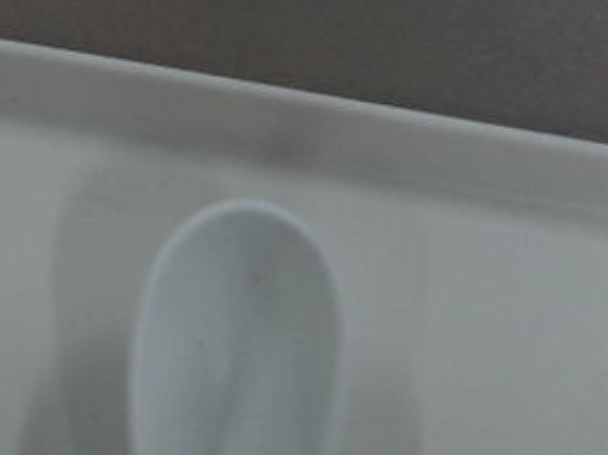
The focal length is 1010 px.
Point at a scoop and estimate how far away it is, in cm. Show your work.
Position in the image: (234, 364)
Edge pixels: (131, 452), (330, 452)
Span in pixels = 330 − 131 = 199 px
True span ≈ 3.3 cm
Depth = focal length × true span / span in pixels = 1010 × 3.3 / 199 = 16.7 cm
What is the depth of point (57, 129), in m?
0.192
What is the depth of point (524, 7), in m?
0.207
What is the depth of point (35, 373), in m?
0.179
